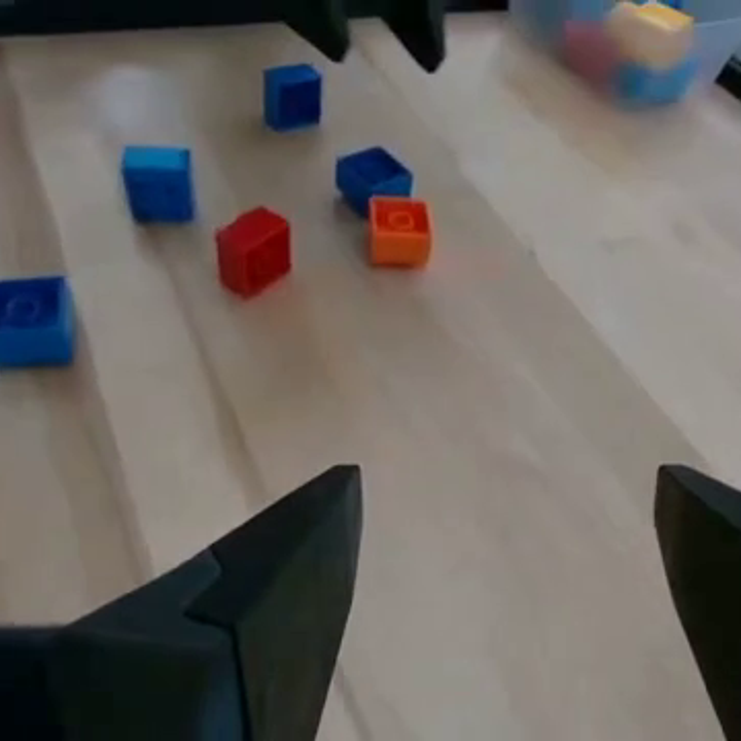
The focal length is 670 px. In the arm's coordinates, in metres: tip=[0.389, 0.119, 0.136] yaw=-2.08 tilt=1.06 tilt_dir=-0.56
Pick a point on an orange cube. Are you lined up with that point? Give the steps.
Orange cube: at (398, 215)
Going straight down, the gripper lands at: (436, 712)
Gap right in the picture ≈ -0.026 m
Gap up in the picture ≈ 0.237 m
Picture right, in the arm's axes = (cos(yaw), sin(yaw)) = (cos(-2.08), sin(-2.08)) = (-0.487, -0.873)
Picture up, in the arm's axes = (-sin(yaw), cos(yaw)) = (0.873, -0.487)
Move = gap right × picture right + gap up × picture up = -0.026 × (-0.487, -0.873) + 0.237 × (0.873, -0.487) = (0.220, -0.093) m
Target = tip + move = (0.389, 0.119) + (0.220, -0.093) = (0.609, 0.026) m
Distance to move = √(0.220² + (-0.093)²) = 0.239 m
Lined up (within 0.02 m)? 0.239 ≥ 0.02, so no
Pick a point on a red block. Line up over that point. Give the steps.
Red block: at (252, 239)
Going straight down, the gripper lands at: (436, 712)
Gap right in the picture ≈ -0.092 m
Gap up in the picture ≈ 0.191 m
Picture right, in the arm's axes = (cos(yaw), sin(yaw)) = (cos(-2.08), sin(-2.08)) = (-0.487, -0.873)
Picture up, in the arm's axes = (-sin(yaw), cos(yaw)) = (0.873, -0.487)
Move = gap right × picture right + gap up × picture up = -0.092 × (-0.487, -0.873) + 0.191 × (0.873, -0.487) = (0.212, -0.013) m
Target = tip + move = (0.389, 0.119) + (0.212, -0.013) = (0.601, 0.106) m
Distance to move = √(0.212² + (-0.013)²) = 0.212 m
Lined up before the move (within 0.02 m)? 0.212 ≥ 0.02, so no
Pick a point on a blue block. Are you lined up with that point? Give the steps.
Blue block: at (23, 311)
Going straight down, the gripper lands at: (436, 712)
Gap right in the picture ≈ -0.177 m
Gap up in the picture ≈ 0.141 m
Picture right, in the arm's axes = (cos(yaw), sin(yaw)) = (cos(-2.08), sin(-2.08)) = (-0.487, -0.873)
Picture up, in the arm's axes = (-sin(yaw), cos(yaw)) = (0.873, -0.487)
Move = gap right × picture right + gap up × picture up = -0.177 × (-0.487, -0.873) + 0.141 × (0.873, -0.487) = (0.209, 0.086) m
Target = tip + move = (0.389, 0.119) + (0.209, 0.086) = (0.598, 0.205) m
Distance to move = √(0.209² + 0.086²) = 0.226 m
Lined up (within 0.02 m)? 0.226 ≥ 0.02, so no
